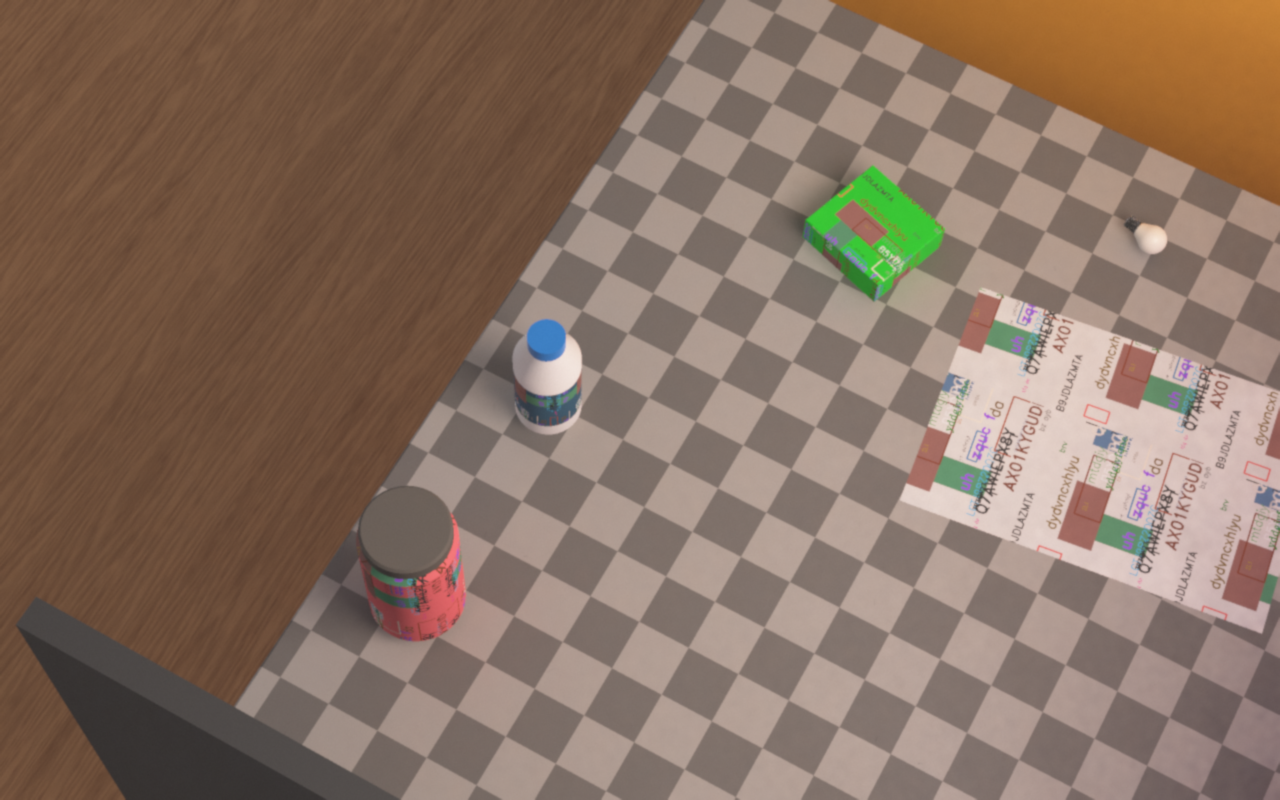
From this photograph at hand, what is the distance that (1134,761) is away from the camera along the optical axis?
1.702 metres

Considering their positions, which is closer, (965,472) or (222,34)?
(965,472)

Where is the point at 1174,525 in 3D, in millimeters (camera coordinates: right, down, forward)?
(424, 99, 1789)

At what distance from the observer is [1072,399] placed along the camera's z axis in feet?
6.026

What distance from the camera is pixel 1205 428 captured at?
1828 millimetres

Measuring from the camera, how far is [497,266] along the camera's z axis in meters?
2.888

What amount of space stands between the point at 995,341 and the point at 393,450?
3.587 feet

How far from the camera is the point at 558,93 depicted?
3.008 m

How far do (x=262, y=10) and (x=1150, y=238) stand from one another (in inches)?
61.17

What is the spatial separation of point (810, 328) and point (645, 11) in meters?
1.305

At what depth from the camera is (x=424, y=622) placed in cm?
169.2

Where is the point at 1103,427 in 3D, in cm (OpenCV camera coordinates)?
(37.5, 2.2, 182.6)

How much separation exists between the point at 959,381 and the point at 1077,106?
444 millimetres

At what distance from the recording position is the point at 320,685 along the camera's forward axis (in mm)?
1713

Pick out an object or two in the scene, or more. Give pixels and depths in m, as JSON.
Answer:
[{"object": "bulb", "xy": [1147, 235], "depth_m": 1.882}, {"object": "bottle", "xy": [547, 378], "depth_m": 1.734}]

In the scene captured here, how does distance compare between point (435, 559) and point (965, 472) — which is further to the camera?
point (965, 472)

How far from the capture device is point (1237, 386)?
1846 millimetres

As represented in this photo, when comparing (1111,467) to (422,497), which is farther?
(1111,467)
